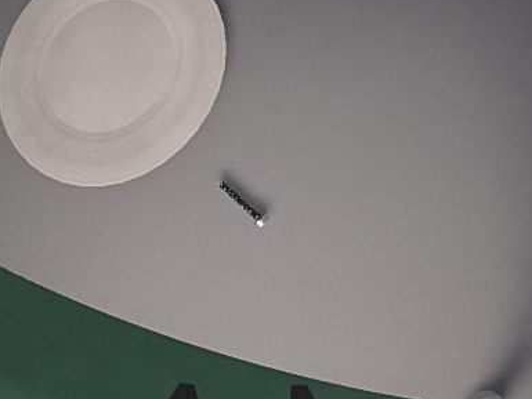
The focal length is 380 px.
Along the direction of approach, how far does point (347, 268) lie ahead of the tips in inches?
The approach depth from the fingertips to point (347, 268) is about 9.1 in.
does the plate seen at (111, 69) fall within 30 in of gripper tips
(Y/N)
Y
left/right distance from the fingertips to point (213, 278)
Give it in inches.
Centering the tool tip on point (213, 278) calls for a sideways translation of 1.9 in to the left.
